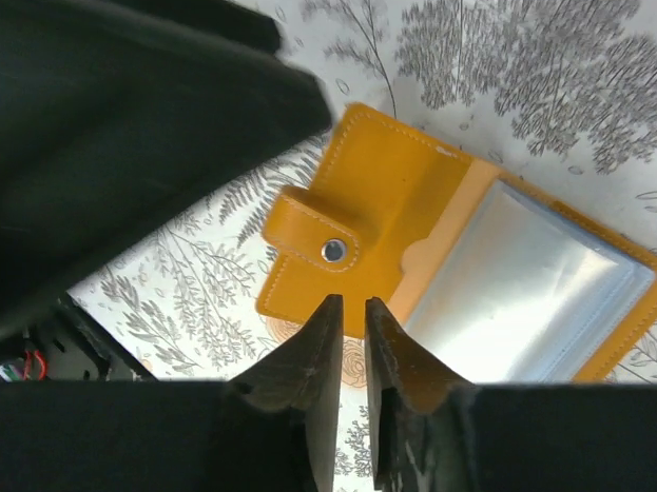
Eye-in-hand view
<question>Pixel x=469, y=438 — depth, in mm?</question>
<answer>Pixel x=469, y=438 sits about 33 millimetres away.</answer>
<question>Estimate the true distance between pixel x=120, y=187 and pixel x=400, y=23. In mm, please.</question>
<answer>It comes to 164 millimetres.</answer>
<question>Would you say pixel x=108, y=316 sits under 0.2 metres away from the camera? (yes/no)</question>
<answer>no</answer>
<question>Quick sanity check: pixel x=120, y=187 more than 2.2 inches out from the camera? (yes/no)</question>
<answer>yes</answer>
